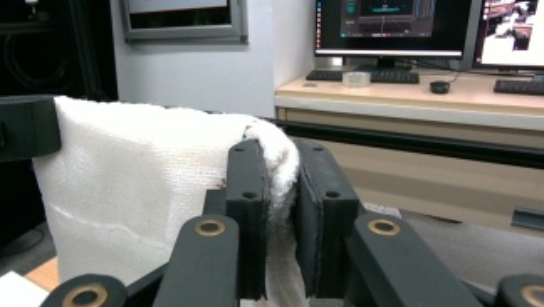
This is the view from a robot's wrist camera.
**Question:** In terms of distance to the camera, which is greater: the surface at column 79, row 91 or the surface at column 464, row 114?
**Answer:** the surface at column 79, row 91

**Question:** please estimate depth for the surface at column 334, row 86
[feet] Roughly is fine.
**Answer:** 5 feet

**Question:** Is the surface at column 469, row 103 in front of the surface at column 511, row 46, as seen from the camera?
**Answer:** yep

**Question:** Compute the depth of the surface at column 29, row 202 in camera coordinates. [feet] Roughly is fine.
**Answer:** 5 feet

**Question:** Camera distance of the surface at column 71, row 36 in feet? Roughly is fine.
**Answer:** 4 feet

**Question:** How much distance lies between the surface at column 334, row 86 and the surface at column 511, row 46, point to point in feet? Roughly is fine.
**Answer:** 2 feet

